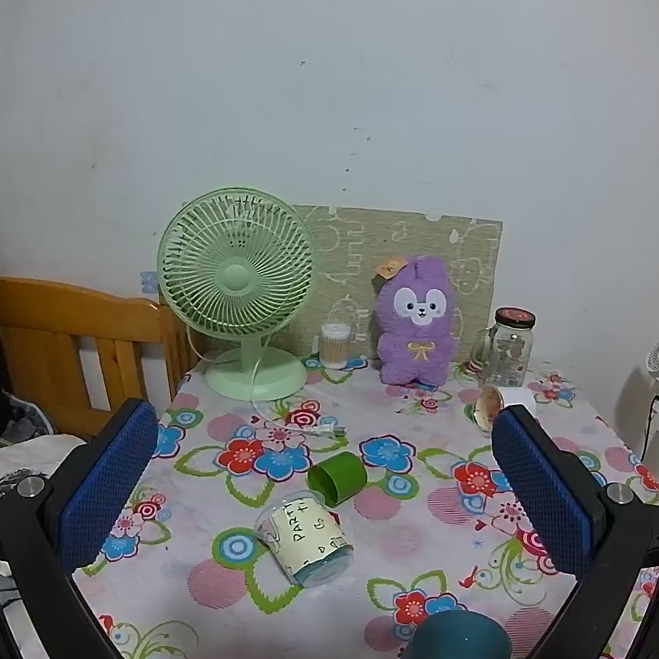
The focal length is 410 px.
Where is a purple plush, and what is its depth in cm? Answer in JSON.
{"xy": [415, 302], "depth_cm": 66.5}
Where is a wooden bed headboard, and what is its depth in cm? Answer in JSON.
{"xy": [42, 320], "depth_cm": 72.0}
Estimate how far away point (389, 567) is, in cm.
31.6
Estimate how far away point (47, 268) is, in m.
0.729
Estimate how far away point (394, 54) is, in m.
0.621
